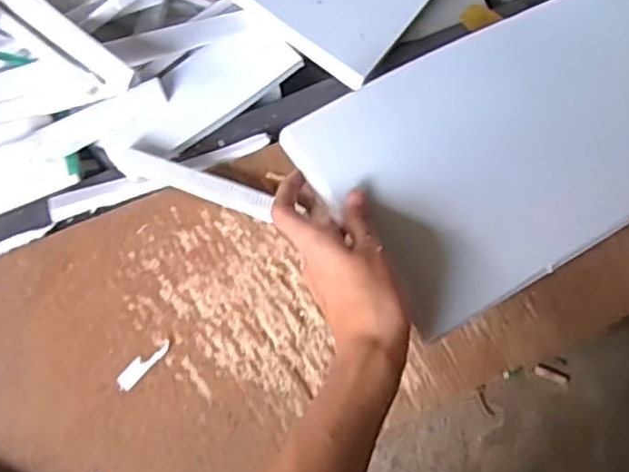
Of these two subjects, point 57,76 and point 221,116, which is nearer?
point 57,76

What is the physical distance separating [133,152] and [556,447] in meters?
0.398

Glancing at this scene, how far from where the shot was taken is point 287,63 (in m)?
0.554

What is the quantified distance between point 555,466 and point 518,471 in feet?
0.095

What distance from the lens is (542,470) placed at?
55.5 centimetres

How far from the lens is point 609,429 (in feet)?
1.854

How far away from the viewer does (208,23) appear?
1.763 feet

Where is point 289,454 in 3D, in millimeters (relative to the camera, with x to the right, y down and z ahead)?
(-12, 98, 323)

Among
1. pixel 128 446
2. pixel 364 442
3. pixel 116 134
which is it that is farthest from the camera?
pixel 116 134

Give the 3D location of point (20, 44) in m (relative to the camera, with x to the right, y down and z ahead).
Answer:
(-0.233, -0.151, 0.507)

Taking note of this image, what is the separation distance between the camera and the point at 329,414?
13.22 inches

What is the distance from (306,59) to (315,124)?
5.08 inches

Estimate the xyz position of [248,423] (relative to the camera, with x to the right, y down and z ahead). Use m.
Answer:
(-0.047, 0.127, 0.486)

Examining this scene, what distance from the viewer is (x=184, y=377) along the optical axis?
0.490 metres

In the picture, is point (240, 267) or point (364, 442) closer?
point (364, 442)

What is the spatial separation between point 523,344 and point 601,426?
0.120 metres

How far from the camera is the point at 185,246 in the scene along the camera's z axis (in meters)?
0.514

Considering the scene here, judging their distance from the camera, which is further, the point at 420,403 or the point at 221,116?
the point at 221,116

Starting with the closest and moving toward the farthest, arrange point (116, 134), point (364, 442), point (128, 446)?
point (364, 442) → point (128, 446) → point (116, 134)

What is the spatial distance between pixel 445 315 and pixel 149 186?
9.66 inches

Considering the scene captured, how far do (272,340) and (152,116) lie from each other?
200 mm

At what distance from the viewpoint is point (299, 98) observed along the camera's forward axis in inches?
22.83

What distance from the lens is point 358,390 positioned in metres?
0.346
